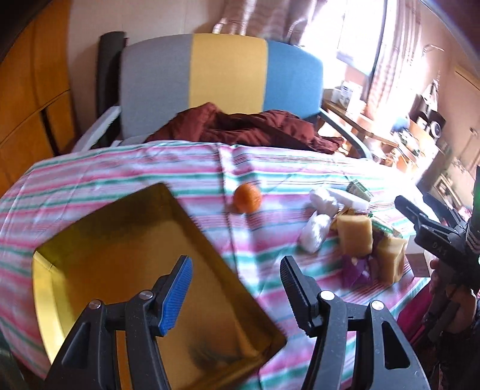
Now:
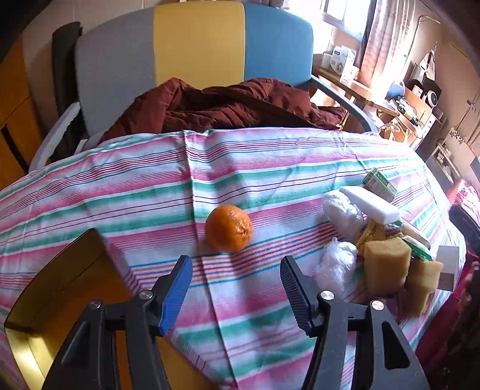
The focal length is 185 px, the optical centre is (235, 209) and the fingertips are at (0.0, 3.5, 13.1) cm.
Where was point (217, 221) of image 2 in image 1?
[241, 190]
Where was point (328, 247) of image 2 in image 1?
[310, 218]
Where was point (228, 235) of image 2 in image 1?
[248, 198]
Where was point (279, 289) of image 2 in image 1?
[276, 238]
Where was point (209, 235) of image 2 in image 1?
[234, 200]
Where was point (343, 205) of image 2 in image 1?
[324, 195]
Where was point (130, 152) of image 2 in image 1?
[178, 150]
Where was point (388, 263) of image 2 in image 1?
[353, 229]
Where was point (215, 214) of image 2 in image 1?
[240, 188]
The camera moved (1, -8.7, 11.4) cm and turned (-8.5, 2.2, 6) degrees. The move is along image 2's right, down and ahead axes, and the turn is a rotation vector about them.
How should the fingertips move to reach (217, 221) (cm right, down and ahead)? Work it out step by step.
Same point in image 1: (241, 190)
Lens distortion: small
Corrected for the turn = (241, 190) rotated by (8.5, -2.2, -6) degrees = (230, 162)
Disparity in y = 162 - 221 = -59 px
Pixels from centre = 162 - 209 = -47 px
Depth = (focal length * move down - pixels from centre * move ahead) / disparity = (185 * (-8.7) - (-47) * 11.4) / (-59) = (-1609.5 - (-535.8)) / (-59) = -1073.7 / (-59) = 18.2 cm
Right of the camera = (x - centre x) * depth / focal length = (217 - 235) * 18.2 / 185 = -1.8 cm
Down from the camera = (y - centre y) * depth / focal length = (221 - 209) * 18.2 / 185 = 1.2 cm
Offset = (right, down, depth) - fingertips = (-1.8, 1.2, 18.2) - (0.0, 3.5, 13.1) = (-1.8, -2.3, 5.1) cm
Between the fingers? no
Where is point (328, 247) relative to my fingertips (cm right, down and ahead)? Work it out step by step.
Same point in image 1: (310, 218)
Lens distortion: too large to triangulate
Depth by eye: about 18.5 cm
Right of the camera: about 10.4 cm
Down from the camera: about 4.3 cm
Offset = (right, down, depth) - fingertips = (10.4, 4.3, 18.5) - (0.0, 3.5, 13.1) = (10.4, 0.8, 5.4) cm
Between the fingers? no
